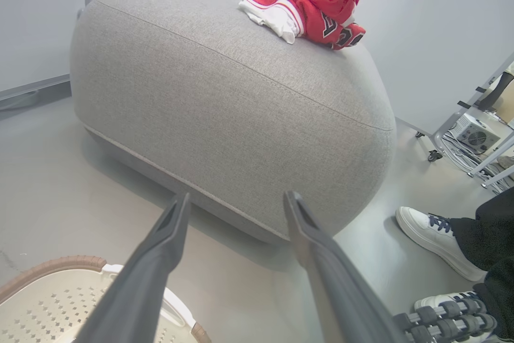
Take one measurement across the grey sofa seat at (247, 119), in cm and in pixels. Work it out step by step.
Real span ≈ 49.6 cm
Edge pixels: (71, 56), (387, 169)
Span in the image = √((387 - 71)² + (169 - 56)²) = 336 px
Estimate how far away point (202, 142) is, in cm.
33.6
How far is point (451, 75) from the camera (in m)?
1.040
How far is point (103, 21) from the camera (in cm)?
32.2
